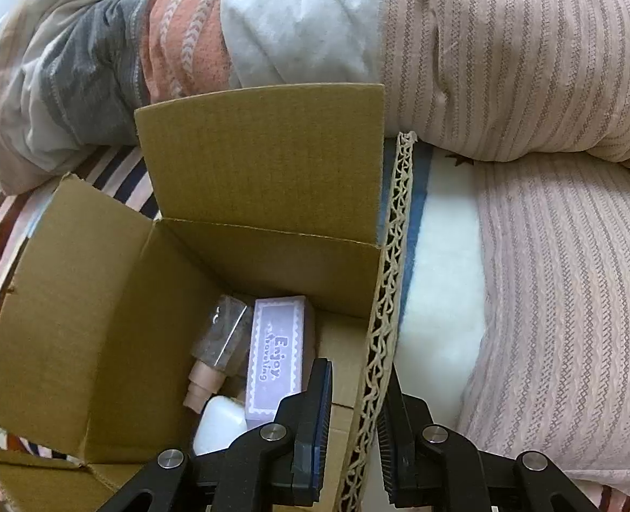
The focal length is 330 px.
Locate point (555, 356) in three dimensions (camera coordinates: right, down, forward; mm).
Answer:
(125, 51, 135)

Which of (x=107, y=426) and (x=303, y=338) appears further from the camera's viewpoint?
(x=303, y=338)

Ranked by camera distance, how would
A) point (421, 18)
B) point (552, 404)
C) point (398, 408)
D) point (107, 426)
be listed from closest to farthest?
point (398, 408)
point (552, 404)
point (107, 426)
point (421, 18)

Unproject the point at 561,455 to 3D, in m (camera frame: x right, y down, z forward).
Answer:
(0.126, 0.101, 0.112)

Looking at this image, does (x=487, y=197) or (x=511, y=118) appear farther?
(x=487, y=197)

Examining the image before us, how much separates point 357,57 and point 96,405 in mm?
272

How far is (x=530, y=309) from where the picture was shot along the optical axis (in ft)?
0.538

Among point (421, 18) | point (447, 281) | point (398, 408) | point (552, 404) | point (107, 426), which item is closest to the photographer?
point (398, 408)

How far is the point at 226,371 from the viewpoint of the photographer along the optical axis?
21.6 centimetres

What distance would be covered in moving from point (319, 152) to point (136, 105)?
346 mm

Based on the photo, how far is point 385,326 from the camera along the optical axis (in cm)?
9.4

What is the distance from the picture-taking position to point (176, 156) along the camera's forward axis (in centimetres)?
15.2

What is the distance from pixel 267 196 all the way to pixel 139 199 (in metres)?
0.283

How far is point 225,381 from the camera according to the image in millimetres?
227

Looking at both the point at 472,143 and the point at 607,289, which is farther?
the point at 472,143

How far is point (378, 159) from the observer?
0.122m

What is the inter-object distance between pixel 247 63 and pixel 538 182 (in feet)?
0.842

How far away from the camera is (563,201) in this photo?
19.0 centimetres

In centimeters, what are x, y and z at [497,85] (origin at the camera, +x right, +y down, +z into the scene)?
(12.0, -12.0, 18.0)

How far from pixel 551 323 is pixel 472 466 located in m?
0.133

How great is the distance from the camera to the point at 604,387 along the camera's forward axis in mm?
109

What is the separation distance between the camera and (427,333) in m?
0.218

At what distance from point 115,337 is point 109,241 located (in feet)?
0.175
